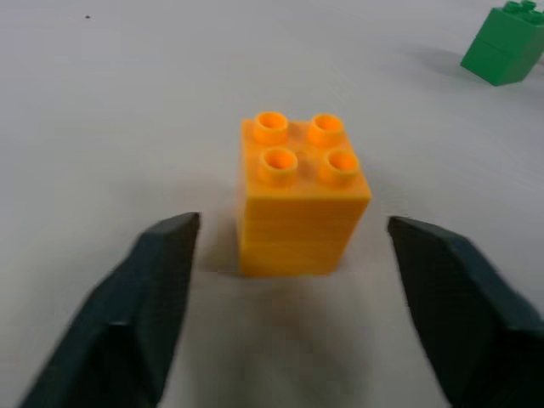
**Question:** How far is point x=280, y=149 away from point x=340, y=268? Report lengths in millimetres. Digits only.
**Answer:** 53

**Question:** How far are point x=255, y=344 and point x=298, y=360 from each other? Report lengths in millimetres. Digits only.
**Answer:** 14

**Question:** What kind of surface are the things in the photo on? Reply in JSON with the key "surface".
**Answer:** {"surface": "plain, smooth light grey surface"}

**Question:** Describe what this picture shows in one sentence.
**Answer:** An orange toy building block with four studs on top sits between two dark gripper fingers, with a green block near the top right corner.

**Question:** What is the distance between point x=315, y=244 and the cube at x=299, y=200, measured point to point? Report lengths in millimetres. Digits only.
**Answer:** 22

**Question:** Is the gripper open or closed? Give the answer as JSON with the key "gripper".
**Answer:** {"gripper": "open"}

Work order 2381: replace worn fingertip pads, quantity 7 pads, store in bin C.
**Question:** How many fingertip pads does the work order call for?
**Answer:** The work order calls for 7 pads.

